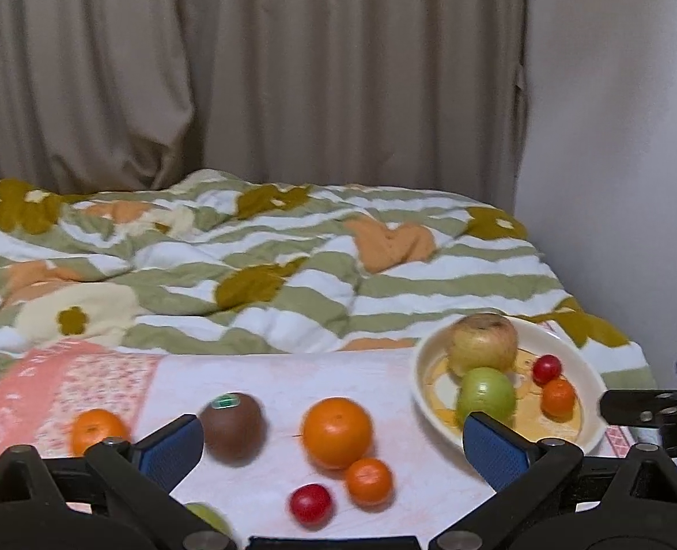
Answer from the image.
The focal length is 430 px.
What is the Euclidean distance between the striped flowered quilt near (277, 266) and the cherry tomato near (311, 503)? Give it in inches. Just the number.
27.3
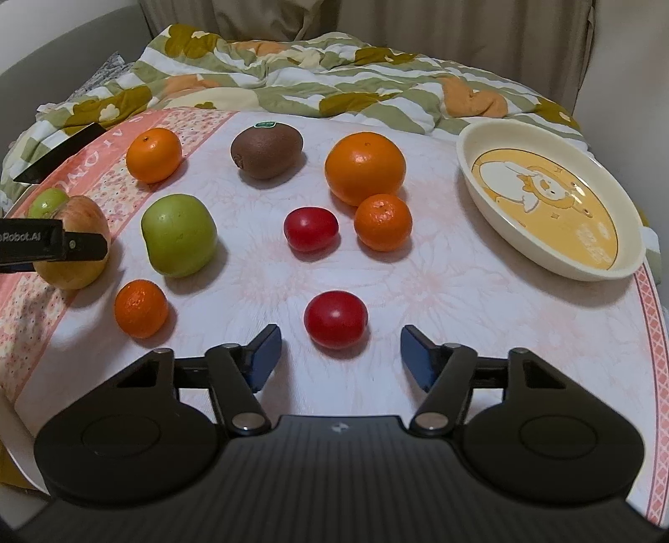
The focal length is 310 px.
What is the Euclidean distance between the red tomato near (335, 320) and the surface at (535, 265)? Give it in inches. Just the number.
6.2
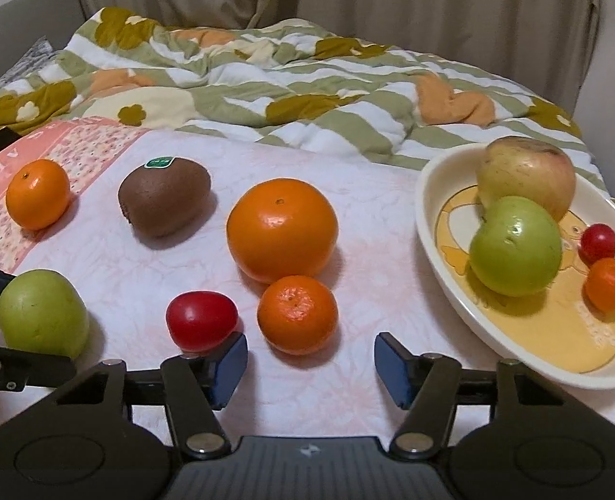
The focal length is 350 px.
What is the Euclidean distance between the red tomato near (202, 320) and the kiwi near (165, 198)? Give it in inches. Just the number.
3.4
